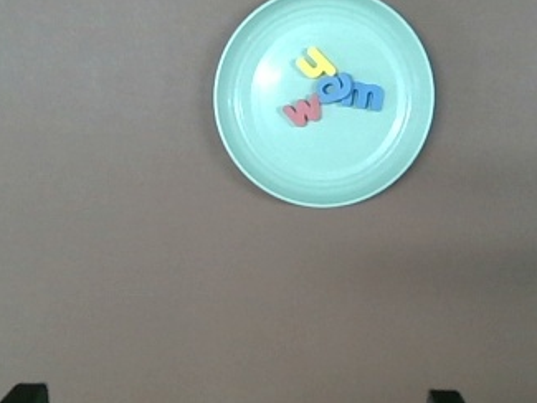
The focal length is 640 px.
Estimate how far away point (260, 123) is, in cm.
60.5
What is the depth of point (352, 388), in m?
0.641
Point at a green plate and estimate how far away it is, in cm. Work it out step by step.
Location: (337, 159)
Edges: (213, 97), (433, 97)
Size in pixels = 433 - 213 = 220 px
True size ≈ 20.0 cm
Depth = focal length * true size / size in pixels = 640 * 20.0 / 220 = 58.2 cm
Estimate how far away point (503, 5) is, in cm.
59.2
